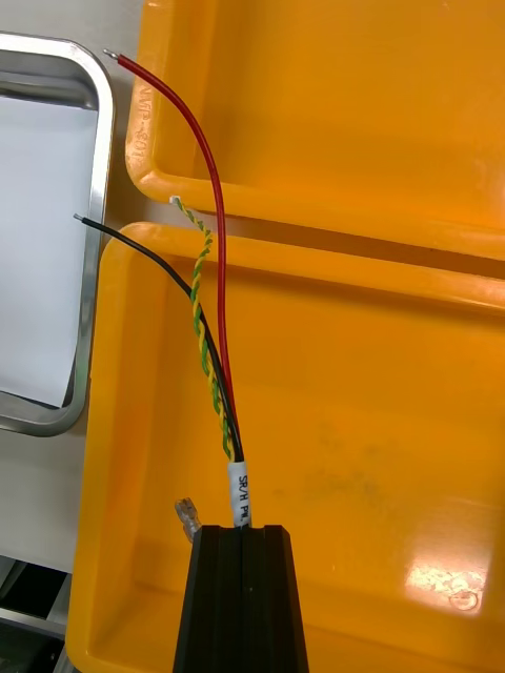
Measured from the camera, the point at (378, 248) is 10 in away.
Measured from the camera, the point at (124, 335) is 9 in away.
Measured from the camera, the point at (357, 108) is 10 in away.
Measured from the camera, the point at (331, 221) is 8 in away.
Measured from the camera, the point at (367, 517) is 12 in away.
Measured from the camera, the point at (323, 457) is 12 in away.
